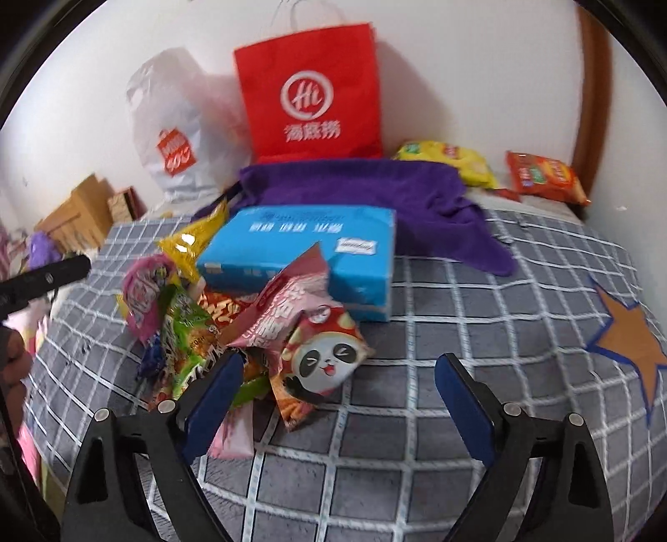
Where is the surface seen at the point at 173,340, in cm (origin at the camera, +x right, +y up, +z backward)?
(-9.5, -3.2, -12.2)

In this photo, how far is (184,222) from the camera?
1.143 feet

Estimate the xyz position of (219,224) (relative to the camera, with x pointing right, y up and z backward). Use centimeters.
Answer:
(-12.0, 6.0, -23.3)

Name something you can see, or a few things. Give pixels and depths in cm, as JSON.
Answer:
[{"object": "white bag", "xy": [175, 138], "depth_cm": 35.2}, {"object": "blue tissue pack", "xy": [285, 239], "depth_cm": 18.8}, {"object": "checked cover", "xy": [417, 438], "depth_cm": 12.7}, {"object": "purple cloth", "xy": [375, 192], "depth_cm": 35.3}, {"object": "panda packet", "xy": [323, 359], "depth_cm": 13.7}, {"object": "red bag", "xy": [313, 92], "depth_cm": 32.0}]

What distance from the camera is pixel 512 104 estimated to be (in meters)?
0.327

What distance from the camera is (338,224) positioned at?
19.4cm

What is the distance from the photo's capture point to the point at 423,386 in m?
0.155

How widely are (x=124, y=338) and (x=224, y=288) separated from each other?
0.139 m

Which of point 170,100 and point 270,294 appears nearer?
point 270,294

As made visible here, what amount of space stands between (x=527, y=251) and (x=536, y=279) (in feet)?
0.157

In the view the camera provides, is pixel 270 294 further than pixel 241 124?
No

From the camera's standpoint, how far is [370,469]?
0.376ft

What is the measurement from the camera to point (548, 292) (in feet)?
0.626

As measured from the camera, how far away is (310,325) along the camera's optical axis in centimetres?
13.1

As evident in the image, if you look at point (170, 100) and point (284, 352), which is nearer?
point (284, 352)

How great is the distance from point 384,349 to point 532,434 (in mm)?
133

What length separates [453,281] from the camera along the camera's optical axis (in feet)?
0.723

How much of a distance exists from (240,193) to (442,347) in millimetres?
367
